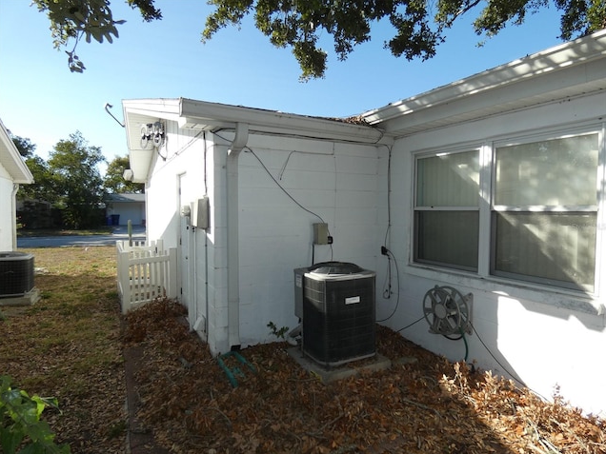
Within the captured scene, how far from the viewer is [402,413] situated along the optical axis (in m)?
3.05

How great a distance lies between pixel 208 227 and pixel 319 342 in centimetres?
191

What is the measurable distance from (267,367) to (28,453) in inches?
103

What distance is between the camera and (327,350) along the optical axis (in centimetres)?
369

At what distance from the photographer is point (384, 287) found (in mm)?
5095

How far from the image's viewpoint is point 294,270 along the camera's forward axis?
14.0ft

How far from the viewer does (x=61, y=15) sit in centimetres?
206

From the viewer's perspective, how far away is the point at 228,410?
10.1 ft

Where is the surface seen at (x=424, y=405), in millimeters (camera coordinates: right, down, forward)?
(1107, 1632, 3157)

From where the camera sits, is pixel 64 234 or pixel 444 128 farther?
pixel 64 234

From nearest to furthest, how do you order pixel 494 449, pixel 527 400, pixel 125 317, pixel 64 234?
pixel 494 449 → pixel 527 400 → pixel 125 317 → pixel 64 234

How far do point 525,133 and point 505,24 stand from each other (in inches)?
230

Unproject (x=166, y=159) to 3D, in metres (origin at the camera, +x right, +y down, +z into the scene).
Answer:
(-2.81, -1.39, 7.12)

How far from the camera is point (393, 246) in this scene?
4961mm

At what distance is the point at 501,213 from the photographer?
3726 mm

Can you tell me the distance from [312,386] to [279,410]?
436 mm

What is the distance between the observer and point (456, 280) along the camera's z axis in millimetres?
4016

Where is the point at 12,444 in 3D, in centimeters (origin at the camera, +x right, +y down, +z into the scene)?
(-123, 92, 147)

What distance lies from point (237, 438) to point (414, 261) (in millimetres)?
3069

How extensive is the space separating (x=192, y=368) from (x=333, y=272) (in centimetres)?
193

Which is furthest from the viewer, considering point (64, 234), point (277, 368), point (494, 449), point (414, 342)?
point (64, 234)

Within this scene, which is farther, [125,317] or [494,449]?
[125,317]

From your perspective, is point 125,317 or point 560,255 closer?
point 560,255
